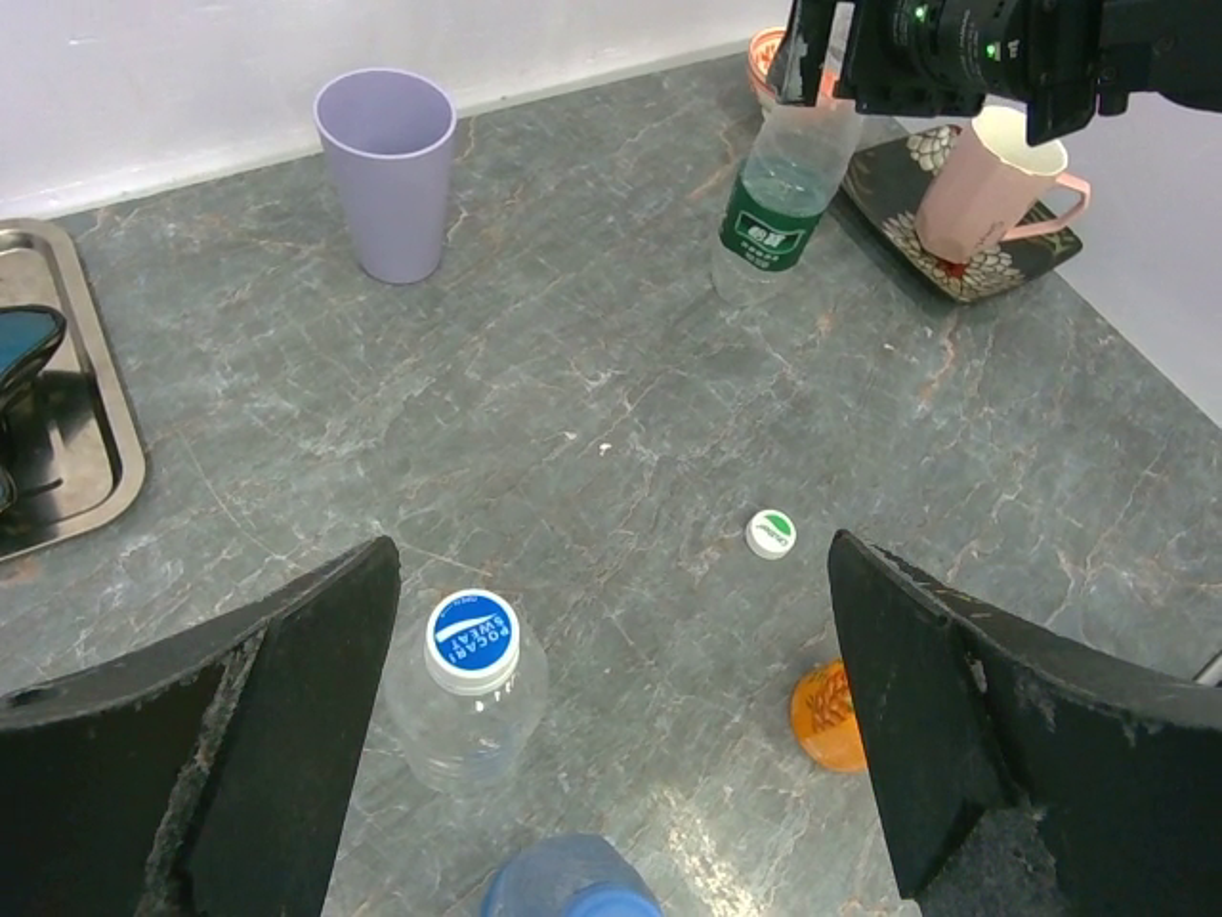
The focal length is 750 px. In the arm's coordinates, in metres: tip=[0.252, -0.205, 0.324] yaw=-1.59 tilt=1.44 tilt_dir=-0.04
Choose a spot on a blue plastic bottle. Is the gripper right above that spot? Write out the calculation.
Blue plastic bottle: at (566, 877)
Where the gripper would land: (523, 793)
Gap right in the picture ≈ 0.005 m
Gap up in the picture ≈ -0.051 m
Picture right, in the arm's axes = (cos(yaw), sin(yaw)) = (cos(-1.59), sin(-1.59)) = (-0.019, -1.000)
Picture up, in the arm's axes = (-sin(yaw), cos(yaw)) = (1.000, -0.019)
Move = gap right × picture right + gap up × picture up = 0.005 × (-0.019, -1.000) + (-0.051) × (1.000, -0.019) = (-0.051, -0.004) m
New position = tip + move = (0.252, -0.205) + (-0.051, -0.004) = (0.201, -0.209) m
Length of the move = √((-0.051)² + (-0.004)²) = 0.051 m
Lined up (within 0.02 m)? 0.051 ≥ 0.02, so no
